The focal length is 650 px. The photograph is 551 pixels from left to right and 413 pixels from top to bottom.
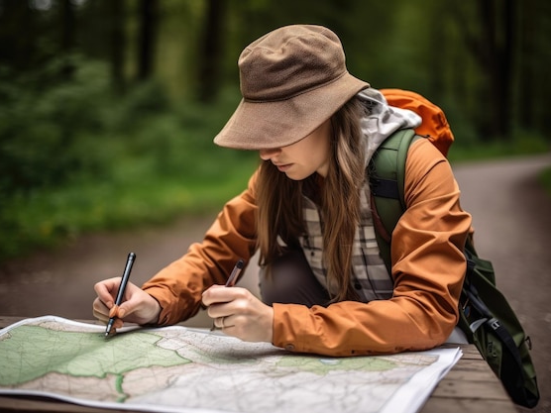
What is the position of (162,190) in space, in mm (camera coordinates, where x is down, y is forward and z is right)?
(-228, 9320, -1635)

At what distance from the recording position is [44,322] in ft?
7.11

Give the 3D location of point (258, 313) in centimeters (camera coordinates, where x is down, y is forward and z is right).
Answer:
(30, 180, -5)

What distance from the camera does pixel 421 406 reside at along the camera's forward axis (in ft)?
5.02

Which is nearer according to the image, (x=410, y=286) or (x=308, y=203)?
(x=410, y=286)

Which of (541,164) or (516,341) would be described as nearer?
(516,341)

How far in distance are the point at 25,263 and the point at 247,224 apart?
3916mm

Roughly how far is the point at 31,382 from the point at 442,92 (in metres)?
26.7

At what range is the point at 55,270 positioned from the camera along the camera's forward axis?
566cm

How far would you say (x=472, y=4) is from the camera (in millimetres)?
21375

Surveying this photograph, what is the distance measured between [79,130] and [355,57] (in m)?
9.20

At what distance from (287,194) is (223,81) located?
15.7 metres

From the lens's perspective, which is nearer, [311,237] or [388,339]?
[388,339]

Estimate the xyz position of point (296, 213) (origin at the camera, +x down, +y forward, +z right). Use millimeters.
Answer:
(26, 2385, 79)

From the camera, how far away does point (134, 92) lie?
13.3 meters

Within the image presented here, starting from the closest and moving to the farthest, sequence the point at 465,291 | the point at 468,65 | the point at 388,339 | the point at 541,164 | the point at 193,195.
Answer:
the point at 388,339 < the point at 465,291 < the point at 193,195 < the point at 541,164 < the point at 468,65

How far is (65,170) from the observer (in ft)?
28.5

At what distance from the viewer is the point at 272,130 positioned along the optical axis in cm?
199

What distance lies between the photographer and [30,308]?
183 inches

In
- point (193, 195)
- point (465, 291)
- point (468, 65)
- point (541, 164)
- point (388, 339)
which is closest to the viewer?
point (388, 339)

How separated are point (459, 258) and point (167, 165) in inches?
360

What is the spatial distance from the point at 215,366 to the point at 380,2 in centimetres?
1838

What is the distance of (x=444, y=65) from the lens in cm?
2909
